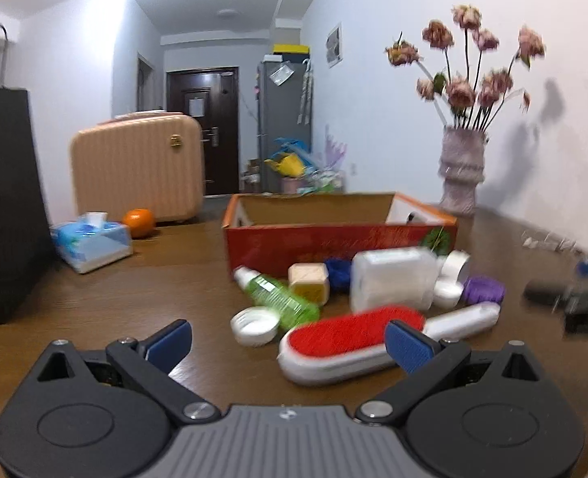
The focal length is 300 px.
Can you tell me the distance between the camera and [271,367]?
233mm

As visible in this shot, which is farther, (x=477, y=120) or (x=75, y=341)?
(x=477, y=120)

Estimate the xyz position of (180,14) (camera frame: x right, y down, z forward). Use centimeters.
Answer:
(-147.7, -297.6, 296.8)

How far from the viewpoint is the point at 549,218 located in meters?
0.62

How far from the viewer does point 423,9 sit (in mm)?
991

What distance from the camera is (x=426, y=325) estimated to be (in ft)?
0.81

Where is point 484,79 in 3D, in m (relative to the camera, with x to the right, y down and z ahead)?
(0.469, -0.393, 0.560)

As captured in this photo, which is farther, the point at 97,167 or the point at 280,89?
the point at 280,89

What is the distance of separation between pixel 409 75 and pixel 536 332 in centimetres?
139.0

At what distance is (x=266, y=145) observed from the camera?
3.14 m

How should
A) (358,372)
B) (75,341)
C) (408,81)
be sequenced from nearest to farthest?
1. (358,372)
2. (75,341)
3. (408,81)

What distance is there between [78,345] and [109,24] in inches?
124.28

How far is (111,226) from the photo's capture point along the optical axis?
1.399 ft

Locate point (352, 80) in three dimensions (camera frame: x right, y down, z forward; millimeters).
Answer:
(424, -1146, 1956)

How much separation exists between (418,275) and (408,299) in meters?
0.03

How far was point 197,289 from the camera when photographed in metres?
0.36

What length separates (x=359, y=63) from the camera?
5.843 feet

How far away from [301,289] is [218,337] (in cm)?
10.0

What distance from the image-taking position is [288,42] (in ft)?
10.90

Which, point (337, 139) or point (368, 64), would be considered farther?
point (337, 139)

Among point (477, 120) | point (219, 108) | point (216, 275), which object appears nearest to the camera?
point (216, 275)

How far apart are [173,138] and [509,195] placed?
94.7 centimetres

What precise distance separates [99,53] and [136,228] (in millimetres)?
2748
